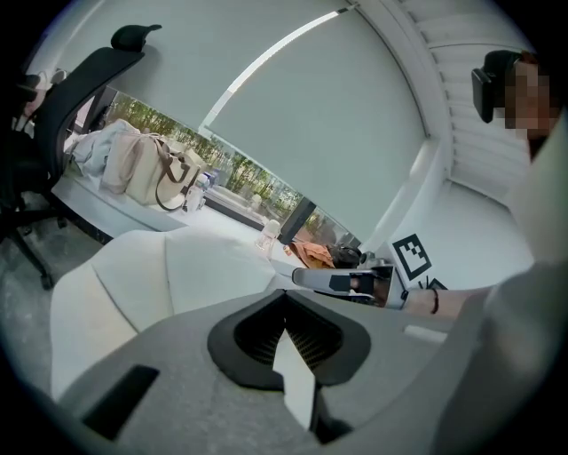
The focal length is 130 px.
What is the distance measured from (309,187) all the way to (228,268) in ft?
2.264

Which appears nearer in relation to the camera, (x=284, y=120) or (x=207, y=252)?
(x=207, y=252)

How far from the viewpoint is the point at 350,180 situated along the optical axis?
972 mm

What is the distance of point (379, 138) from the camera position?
2.928 feet

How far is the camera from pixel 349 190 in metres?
1.012

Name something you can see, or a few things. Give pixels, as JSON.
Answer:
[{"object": "white wedge", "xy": [298, 377]}]

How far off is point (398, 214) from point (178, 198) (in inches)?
78.11

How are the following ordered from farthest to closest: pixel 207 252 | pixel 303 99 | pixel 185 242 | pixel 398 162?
pixel 398 162
pixel 303 99
pixel 207 252
pixel 185 242

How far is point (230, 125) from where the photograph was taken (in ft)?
1.883

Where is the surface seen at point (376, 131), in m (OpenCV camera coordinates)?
(0.773, -0.763, 0.860)

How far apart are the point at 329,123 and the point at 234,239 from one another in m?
0.898

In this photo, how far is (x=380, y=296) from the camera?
0.437 feet

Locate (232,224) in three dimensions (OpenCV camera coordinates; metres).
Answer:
(-0.326, 0.006, 0.828)

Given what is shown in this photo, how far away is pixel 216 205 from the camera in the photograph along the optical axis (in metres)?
0.819

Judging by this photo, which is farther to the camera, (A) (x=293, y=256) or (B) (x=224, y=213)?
(A) (x=293, y=256)

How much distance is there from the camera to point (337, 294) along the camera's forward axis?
14.9 cm

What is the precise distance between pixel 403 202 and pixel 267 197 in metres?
1.537

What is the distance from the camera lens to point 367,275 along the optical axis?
0.482 feet
